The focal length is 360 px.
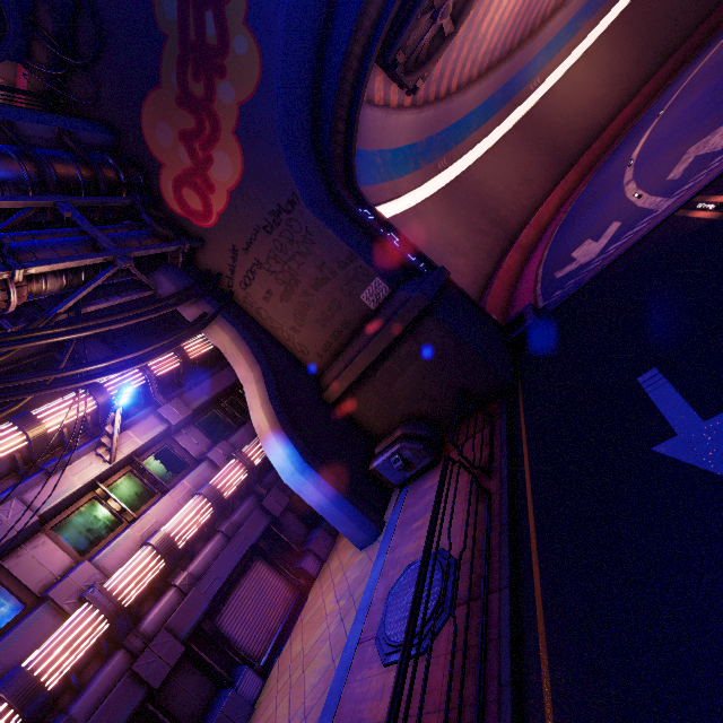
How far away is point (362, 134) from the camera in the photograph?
16.0 m

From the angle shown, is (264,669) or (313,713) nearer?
(313,713)

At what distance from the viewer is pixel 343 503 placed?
10.4 m

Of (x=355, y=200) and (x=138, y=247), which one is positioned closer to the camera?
(x=138, y=247)

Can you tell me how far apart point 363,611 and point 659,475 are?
21.3 ft

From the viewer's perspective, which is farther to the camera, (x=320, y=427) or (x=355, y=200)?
(x=355, y=200)

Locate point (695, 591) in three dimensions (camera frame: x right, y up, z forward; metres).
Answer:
(3.42, -2.36, 3.71)

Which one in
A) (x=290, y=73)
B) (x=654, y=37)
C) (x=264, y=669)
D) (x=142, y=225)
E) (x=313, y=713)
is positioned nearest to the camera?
(x=313, y=713)

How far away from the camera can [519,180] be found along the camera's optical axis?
29.8 meters

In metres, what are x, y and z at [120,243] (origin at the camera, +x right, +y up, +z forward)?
(-7.15, 3.50, 10.72)

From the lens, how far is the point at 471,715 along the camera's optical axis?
4.40 m

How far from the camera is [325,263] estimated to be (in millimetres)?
11742

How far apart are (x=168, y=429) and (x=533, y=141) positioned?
36.4 metres

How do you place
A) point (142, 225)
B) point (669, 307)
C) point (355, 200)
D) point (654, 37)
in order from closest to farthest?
point (669, 307) < point (142, 225) < point (355, 200) < point (654, 37)

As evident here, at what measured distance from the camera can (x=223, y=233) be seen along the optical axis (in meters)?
12.6

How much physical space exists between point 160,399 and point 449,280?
39.3 feet

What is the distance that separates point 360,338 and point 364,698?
887 cm

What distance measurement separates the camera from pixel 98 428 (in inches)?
443

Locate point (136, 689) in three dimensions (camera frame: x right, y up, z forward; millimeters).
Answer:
(-4927, -7174, 7902)

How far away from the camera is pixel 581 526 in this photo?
5.39 metres

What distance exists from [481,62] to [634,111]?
59.5 feet

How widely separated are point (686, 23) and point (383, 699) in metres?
55.1

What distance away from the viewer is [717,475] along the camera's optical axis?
4.37 metres
